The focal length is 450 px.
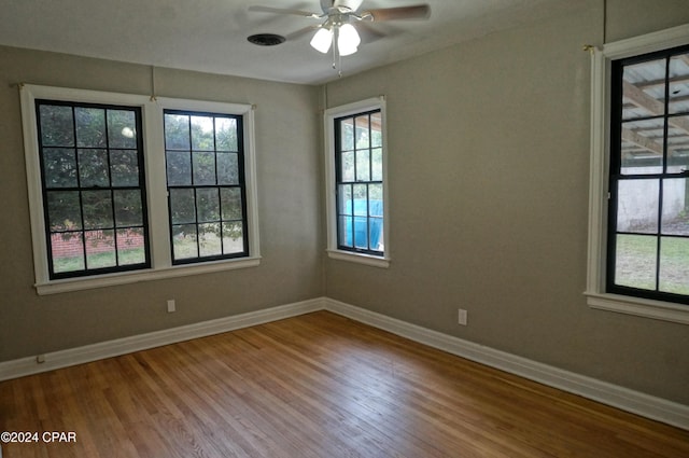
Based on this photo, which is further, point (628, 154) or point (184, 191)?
point (184, 191)

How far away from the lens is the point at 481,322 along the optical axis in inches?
146

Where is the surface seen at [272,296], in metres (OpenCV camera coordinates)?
(-0.81, 0.77, 5.08)

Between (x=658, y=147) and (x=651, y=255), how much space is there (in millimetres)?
663

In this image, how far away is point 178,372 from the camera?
3.70 meters

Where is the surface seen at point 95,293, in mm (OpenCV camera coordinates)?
(-2218, 575, 4004)

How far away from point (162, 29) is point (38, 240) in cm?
200

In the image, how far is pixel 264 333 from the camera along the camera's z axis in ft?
15.1

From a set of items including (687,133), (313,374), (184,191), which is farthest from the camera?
(184,191)

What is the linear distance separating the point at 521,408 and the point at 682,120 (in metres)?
2.00

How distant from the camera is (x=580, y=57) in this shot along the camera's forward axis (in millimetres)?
2955

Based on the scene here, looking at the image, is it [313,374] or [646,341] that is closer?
[646,341]

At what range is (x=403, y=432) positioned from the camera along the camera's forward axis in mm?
2713

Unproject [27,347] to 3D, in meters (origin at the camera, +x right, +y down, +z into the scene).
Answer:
(-2.61, 0.98, 3.71)

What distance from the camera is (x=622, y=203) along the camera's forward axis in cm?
289

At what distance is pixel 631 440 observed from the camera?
2559 millimetres

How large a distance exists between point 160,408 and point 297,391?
941 millimetres

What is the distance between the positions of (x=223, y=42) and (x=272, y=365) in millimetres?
2665

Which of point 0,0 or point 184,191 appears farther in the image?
point 184,191

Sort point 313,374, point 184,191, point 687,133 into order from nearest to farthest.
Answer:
point 687,133 < point 313,374 < point 184,191

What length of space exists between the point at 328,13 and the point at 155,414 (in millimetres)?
2774

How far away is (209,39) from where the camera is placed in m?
3.51

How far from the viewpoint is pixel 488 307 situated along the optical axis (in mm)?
3658
